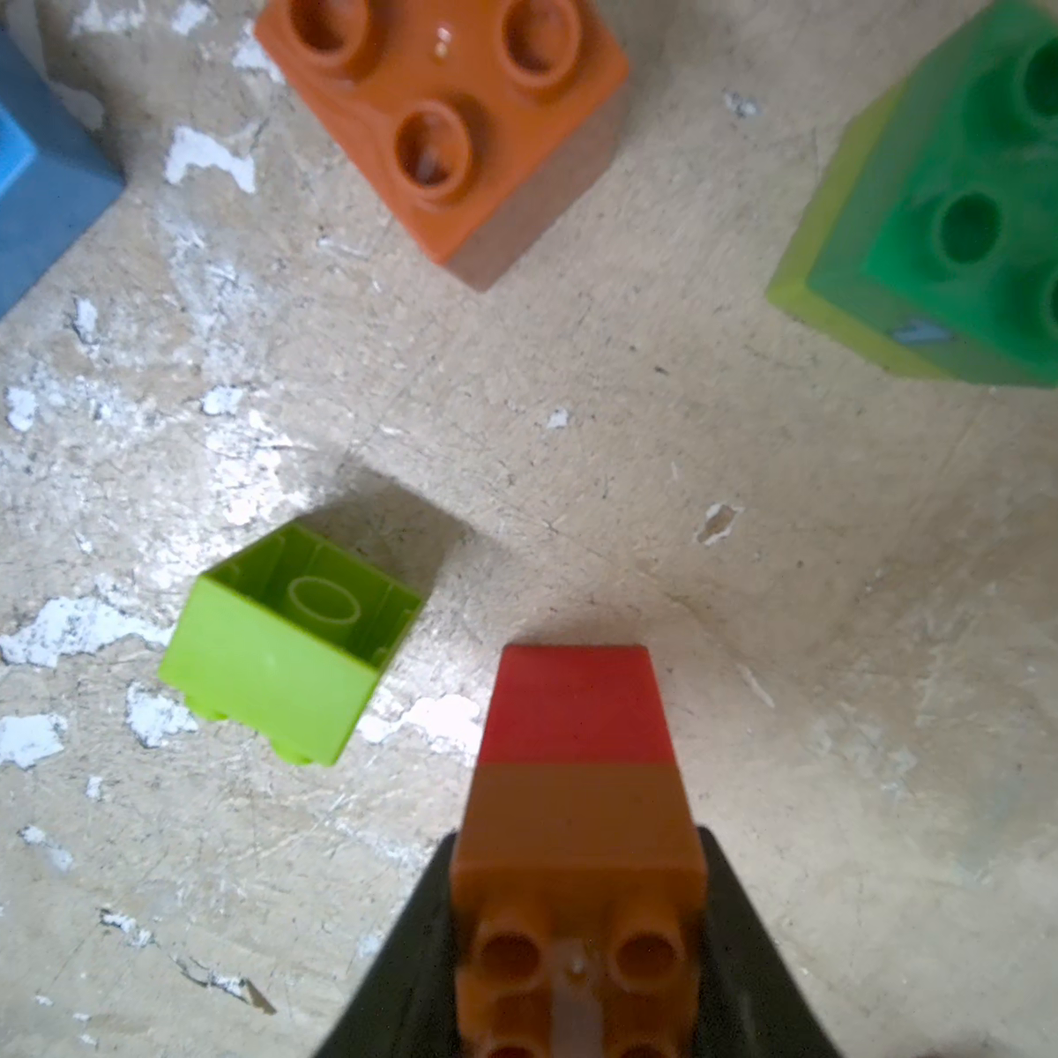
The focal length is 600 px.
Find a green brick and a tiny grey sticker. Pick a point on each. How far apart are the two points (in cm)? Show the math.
Green brick: pixel (293, 622), depth ~ 9.4 cm
Tiny grey sticker: pixel (921, 332), depth ~ 8.5 cm
Offset across the image ~ 10.2 cm
Depth offset = 9.4 - 8.5 = 0.9 cm
Distance = sqrt(offset across the image**2 + depth offset**2) = sqrt(10.2**2 + 0.9**2) = 10.2 cm
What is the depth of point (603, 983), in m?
0.075
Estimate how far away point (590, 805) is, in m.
0.083
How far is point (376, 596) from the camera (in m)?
0.117
